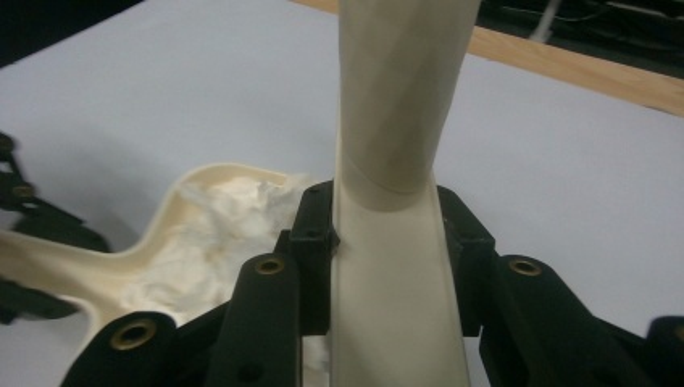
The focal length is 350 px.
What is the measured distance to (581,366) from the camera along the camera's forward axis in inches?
1.90

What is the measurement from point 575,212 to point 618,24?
1905 mm

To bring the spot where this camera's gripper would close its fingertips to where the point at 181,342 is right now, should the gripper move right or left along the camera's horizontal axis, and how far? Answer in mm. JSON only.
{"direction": "left", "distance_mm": 37}

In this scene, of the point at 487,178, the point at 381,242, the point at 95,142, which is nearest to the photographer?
the point at 381,242

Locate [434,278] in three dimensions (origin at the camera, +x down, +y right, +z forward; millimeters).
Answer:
(19, 20, 76)

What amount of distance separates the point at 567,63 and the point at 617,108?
10.0 centimetres

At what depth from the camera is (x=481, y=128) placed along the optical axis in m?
0.28

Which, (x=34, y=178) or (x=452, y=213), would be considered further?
(x=34, y=178)

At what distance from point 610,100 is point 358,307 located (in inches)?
13.18

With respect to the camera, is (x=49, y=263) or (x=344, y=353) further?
(x=49, y=263)

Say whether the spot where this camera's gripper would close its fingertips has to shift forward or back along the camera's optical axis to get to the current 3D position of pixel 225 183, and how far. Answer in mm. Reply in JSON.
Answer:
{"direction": "forward", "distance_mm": 106}

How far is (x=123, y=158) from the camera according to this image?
26.5 cm

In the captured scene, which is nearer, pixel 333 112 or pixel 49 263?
pixel 49 263

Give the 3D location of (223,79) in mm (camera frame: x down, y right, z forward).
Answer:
(-105, -109, 324)

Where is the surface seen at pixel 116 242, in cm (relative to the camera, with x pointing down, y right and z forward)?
(3.1, -14.3, 22.1)

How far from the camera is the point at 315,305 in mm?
80

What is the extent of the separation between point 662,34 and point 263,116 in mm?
2009

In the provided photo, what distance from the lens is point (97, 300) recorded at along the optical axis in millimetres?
176

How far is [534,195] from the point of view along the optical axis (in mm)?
238

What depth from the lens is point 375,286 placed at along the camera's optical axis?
7.6 centimetres

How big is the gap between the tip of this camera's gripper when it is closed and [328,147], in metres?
0.16

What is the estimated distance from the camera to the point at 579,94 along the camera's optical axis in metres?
0.30

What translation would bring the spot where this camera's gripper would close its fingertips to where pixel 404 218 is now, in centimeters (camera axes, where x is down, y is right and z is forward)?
(0.0, 0.7, -2.5)

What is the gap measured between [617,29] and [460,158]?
1867 millimetres

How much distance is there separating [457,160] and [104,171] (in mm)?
261

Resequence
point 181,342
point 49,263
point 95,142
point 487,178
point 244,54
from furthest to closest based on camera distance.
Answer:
1. point 244,54
2. point 95,142
3. point 487,178
4. point 49,263
5. point 181,342

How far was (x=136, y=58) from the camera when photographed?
349 mm
